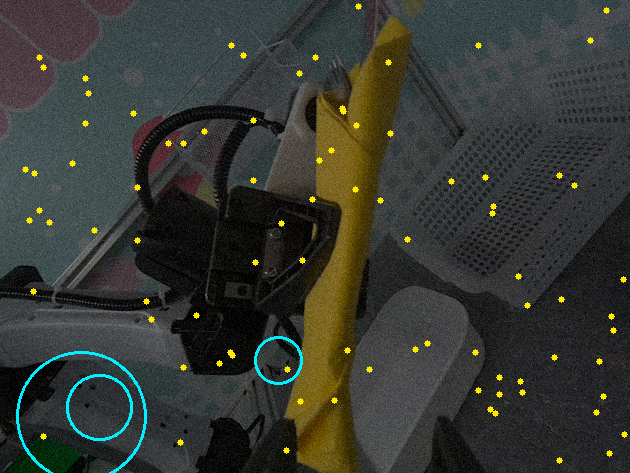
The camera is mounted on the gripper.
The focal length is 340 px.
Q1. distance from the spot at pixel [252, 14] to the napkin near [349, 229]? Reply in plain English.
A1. The distance of the spot at pixel [252, 14] from the napkin near [349, 229] is about 706 millimetres.

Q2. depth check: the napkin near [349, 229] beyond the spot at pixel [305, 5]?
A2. No.

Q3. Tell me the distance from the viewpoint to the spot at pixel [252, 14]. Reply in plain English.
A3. In this image, the depth of the spot at pixel [252, 14] is roughly 707 millimetres.

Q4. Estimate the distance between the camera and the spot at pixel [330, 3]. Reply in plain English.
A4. Along the camera's viewing axis, the spot at pixel [330, 3] is 735 millimetres out.

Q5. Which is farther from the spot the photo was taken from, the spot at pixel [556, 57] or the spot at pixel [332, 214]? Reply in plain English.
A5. Of the spot at pixel [556, 57] and the spot at pixel [332, 214], the one farther from the camera is the spot at pixel [556, 57].

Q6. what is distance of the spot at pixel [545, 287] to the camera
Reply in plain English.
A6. The spot at pixel [545, 287] has a depth from the camera of 368 millimetres.

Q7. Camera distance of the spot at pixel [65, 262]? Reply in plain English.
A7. Measured from the camera, the spot at pixel [65, 262] is 700 millimetres away.

